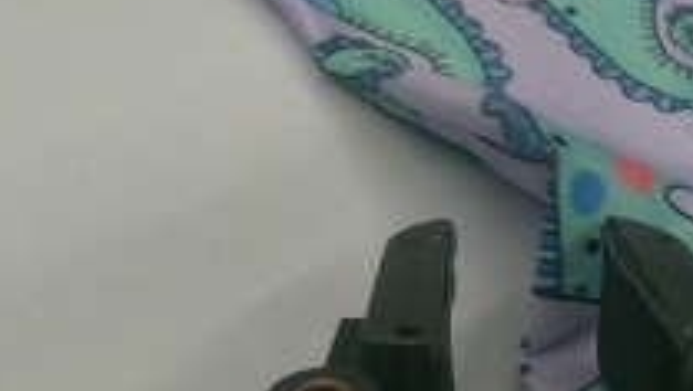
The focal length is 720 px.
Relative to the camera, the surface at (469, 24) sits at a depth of 0.167 meters.
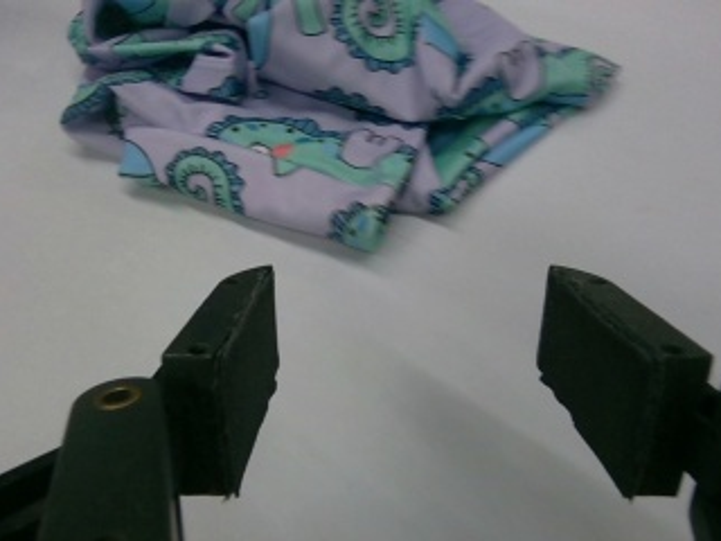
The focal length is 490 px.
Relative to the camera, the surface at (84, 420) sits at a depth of 0.061 meters.
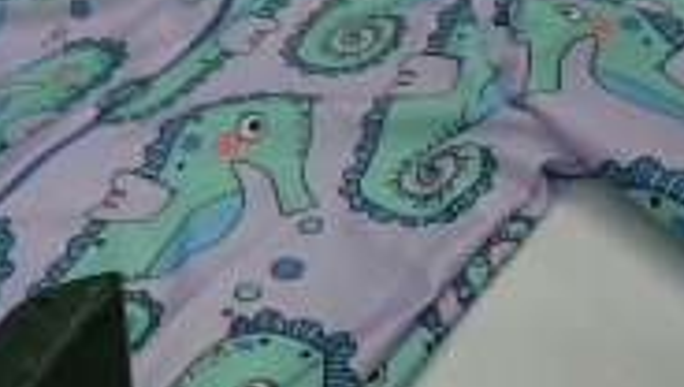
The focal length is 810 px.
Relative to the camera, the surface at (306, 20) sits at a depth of 0.301 meters.
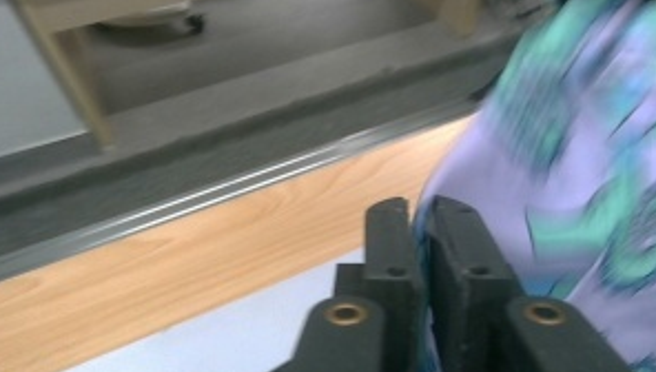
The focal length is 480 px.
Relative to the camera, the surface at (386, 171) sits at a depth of 0.372 meters.
